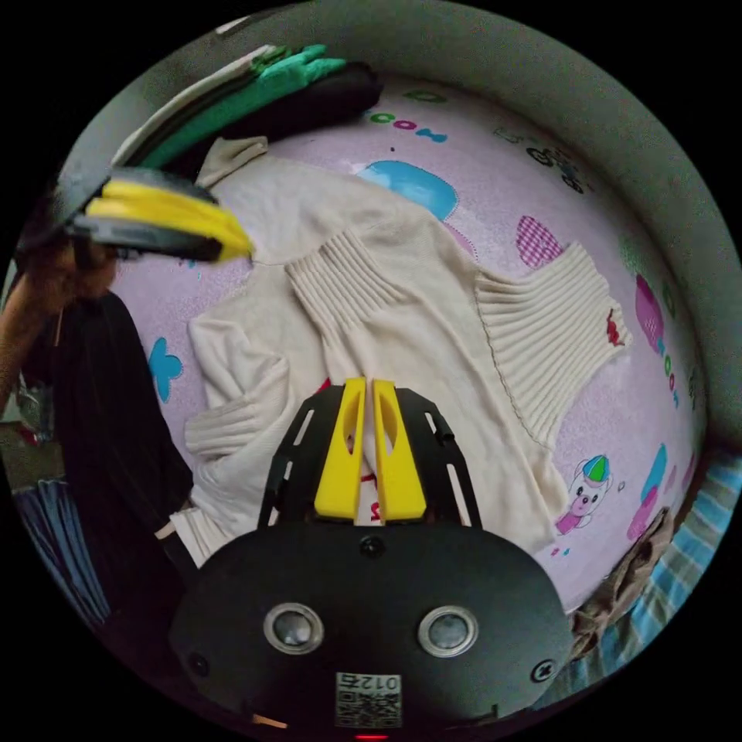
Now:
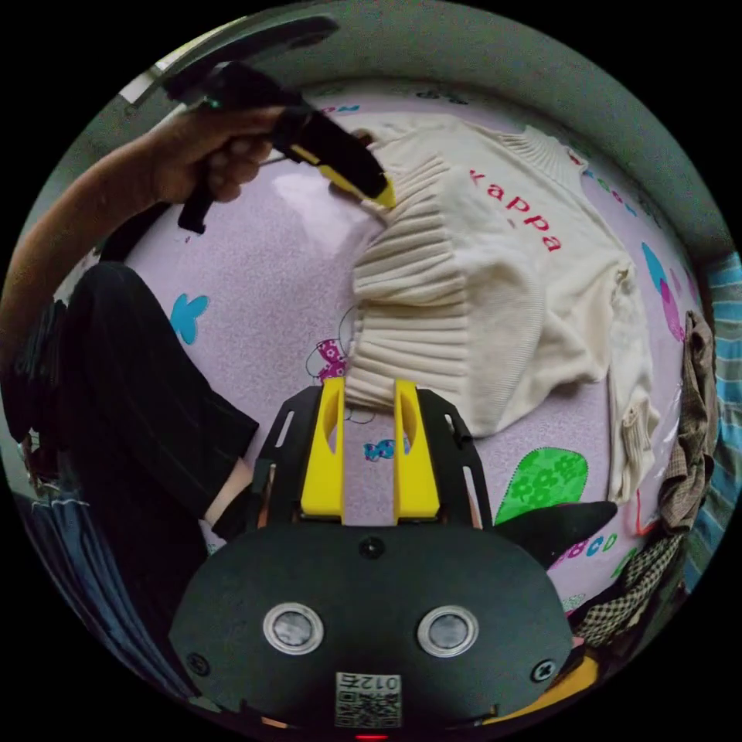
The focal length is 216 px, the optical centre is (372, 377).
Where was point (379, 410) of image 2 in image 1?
hidden
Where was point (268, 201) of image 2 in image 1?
[263, 262]
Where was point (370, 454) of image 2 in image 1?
hidden
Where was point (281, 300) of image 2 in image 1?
hidden
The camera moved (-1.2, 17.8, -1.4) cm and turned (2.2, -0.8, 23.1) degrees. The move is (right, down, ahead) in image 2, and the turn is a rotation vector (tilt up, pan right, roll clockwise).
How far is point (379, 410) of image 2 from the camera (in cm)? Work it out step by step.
Same point in image 1: hidden, so can't triangulate
Depth ≈ 19.3 cm
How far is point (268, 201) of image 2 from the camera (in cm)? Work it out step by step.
Same point in image 1: (263, 262)
Lens distortion: too large to triangulate
Depth ≈ 21.7 cm
